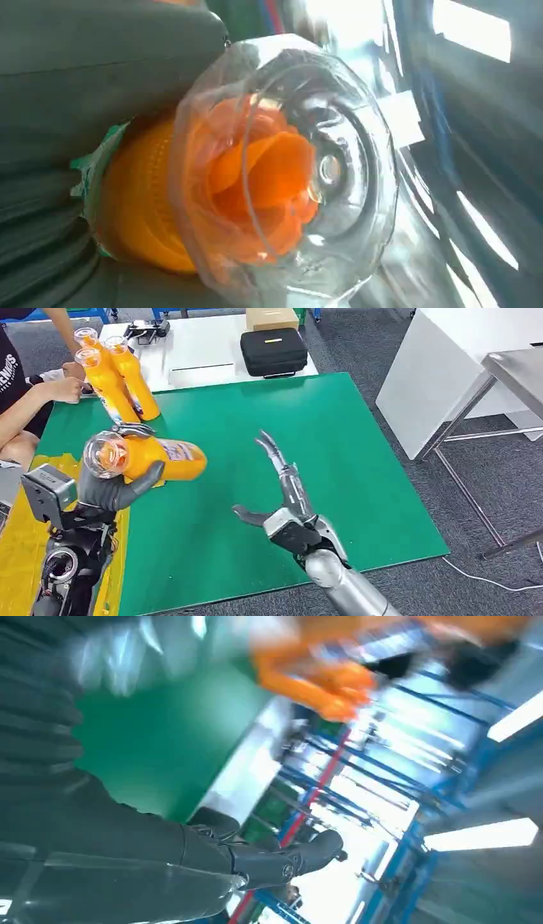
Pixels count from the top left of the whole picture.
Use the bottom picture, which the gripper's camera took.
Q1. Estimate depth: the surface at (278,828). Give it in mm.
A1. approx. 2609 millimeters

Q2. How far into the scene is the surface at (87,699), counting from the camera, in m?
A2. approx. 0.361 meters

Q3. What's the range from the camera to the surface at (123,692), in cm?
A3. approx. 40.3 centimeters

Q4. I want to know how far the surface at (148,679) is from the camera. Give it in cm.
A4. approx. 43.2 centimeters

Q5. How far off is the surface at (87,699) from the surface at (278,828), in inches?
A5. approx. 92.7 inches

